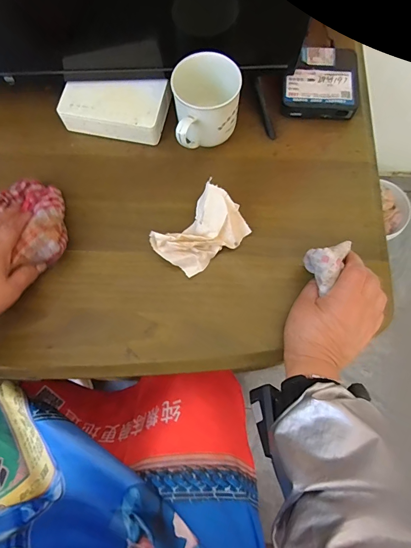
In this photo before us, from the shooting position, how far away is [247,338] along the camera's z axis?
0.413m

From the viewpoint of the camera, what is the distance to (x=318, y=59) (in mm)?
492

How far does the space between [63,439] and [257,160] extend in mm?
427

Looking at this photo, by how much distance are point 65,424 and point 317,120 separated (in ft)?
1.691

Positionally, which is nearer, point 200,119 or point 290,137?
point 200,119

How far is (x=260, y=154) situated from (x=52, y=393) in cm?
46.0

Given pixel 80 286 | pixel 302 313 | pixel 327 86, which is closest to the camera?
pixel 302 313

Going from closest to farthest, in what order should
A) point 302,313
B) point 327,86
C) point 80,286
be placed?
point 302,313
point 80,286
point 327,86

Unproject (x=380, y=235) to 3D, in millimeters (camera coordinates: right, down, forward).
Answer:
(217, -48, 448)

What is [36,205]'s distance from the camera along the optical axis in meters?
0.429

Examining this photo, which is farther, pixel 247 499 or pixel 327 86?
pixel 327 86

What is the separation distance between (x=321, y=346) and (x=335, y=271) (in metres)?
0.078

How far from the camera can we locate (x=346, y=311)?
0.363 metres

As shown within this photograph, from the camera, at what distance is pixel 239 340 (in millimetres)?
414

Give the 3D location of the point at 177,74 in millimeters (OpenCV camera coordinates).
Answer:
(-32, -229, 414)

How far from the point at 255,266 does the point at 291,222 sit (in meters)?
0.073

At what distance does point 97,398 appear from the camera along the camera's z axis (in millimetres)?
574

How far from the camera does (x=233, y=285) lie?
16.98 inches

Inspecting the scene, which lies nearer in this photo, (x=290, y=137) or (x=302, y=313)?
(x=302, y=313)

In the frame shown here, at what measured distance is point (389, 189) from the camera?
946mm

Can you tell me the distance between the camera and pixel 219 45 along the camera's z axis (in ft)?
1.516

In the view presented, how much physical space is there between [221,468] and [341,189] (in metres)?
0.368

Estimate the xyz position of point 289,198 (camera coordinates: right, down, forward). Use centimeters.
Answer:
(10.8, -9.7, 46.3)
